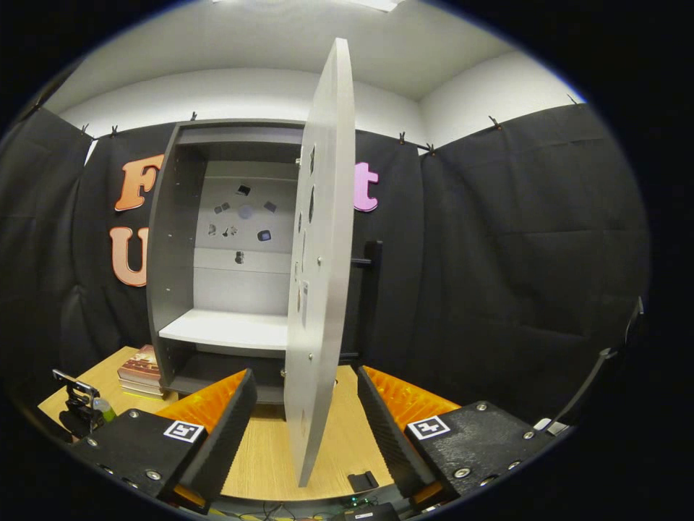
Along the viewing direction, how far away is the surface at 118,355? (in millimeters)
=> 545 millimeters
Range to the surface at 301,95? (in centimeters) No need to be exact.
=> 124 centimeters
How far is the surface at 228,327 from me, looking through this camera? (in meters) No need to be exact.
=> 0.56 meters
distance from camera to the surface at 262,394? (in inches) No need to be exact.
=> 21 inches
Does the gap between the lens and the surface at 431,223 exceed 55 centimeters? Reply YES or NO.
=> YES
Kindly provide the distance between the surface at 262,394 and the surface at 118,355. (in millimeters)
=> 749 millimeters
